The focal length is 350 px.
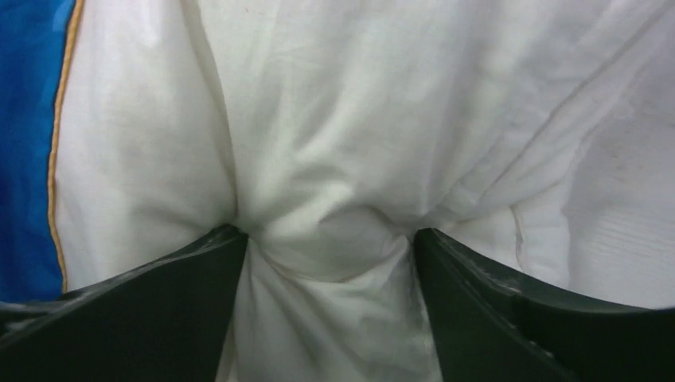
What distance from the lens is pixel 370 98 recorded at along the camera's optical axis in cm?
10.1

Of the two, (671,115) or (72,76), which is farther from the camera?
(671,115)

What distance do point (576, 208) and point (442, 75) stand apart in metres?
0.16

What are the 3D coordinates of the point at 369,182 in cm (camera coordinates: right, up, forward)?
(1.1, 0.2, 10.7)

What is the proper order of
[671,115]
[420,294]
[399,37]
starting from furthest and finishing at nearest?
1. [671,115]
2. [420,294]
3. [399,37]

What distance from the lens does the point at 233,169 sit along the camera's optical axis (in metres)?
0.12

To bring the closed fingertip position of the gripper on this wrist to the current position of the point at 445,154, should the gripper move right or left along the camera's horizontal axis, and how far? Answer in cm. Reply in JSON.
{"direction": "right", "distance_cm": 3.9}

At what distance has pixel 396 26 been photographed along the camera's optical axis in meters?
0.10

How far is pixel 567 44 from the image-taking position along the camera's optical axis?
117 millimetres

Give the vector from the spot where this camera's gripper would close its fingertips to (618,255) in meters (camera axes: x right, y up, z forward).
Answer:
(0.161, -0.018, 0.041)

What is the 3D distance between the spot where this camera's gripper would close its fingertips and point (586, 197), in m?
0.16

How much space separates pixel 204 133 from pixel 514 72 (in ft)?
0.33

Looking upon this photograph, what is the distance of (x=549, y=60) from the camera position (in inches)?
4.55

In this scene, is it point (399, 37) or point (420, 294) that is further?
point (420, 294)

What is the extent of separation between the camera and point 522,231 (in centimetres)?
14.2

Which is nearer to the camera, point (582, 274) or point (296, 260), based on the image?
point (296, 260)

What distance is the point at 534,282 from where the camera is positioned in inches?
3.35

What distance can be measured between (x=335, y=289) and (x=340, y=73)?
71 mm

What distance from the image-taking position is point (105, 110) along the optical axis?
10.3 centimetres

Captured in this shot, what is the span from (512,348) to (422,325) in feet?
0.20

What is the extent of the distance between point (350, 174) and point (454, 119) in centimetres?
3.8

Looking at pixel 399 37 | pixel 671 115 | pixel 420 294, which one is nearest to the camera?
pixel 399 37

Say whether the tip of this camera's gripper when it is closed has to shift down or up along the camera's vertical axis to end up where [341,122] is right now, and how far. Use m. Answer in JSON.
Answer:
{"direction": "up", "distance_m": 0.038}

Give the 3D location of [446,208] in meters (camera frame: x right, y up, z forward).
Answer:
(0.041, -0.006, 0.126)

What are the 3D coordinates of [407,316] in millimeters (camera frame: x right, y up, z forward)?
(26, -45, 125)

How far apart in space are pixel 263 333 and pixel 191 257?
46 mm

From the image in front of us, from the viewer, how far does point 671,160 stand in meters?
0.18
